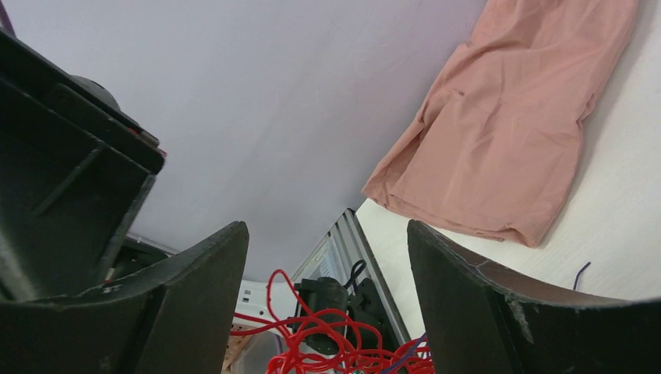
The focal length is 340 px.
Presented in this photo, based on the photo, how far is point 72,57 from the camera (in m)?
0.540

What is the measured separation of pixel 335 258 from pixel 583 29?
549 mm

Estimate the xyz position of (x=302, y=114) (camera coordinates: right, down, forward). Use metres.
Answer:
(-0.052, -0.143, 0.651)

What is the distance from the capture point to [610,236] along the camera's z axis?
1.049 feet

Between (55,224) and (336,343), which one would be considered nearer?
(55,224)

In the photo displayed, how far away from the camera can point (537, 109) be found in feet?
1.417

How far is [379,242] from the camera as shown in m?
0.616

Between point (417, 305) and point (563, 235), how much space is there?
0.682 ft

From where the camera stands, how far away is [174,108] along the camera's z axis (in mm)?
605

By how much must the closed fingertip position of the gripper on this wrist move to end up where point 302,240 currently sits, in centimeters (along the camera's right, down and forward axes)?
(-6.2, 10.7, 64.7)

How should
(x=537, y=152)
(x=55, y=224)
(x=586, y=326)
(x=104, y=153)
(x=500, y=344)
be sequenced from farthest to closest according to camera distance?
1. (x=537, y=152)
2. (x=104, y=153)
3. (x=55, y=224)
4. (x=500, y=344)
5. (x=586, y=326)

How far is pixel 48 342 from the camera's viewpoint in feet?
0.161

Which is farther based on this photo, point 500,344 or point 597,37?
point 597,37

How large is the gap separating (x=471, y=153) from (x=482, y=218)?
0.112 meters

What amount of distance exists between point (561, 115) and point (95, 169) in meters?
0.450

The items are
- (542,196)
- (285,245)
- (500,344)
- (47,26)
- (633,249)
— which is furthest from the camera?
(285,245)

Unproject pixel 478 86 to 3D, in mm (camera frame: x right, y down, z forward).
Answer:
(235, -160, 528)

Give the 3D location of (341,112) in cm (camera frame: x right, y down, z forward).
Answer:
(2.4, -14.9, 66.4)

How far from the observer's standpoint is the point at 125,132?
14.2 cm

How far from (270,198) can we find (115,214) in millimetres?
603

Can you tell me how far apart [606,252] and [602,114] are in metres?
0.165

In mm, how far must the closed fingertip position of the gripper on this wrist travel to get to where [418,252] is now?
41

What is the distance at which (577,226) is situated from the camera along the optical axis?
0.348 m

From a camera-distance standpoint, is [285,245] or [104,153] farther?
[285,245]

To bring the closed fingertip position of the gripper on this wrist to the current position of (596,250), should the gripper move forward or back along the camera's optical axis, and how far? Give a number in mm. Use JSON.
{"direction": "forward", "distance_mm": 175}

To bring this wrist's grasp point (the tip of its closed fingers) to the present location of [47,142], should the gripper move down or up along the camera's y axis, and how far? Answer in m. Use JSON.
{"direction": "up", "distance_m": 0.034}

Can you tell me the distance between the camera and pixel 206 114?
62.0cm
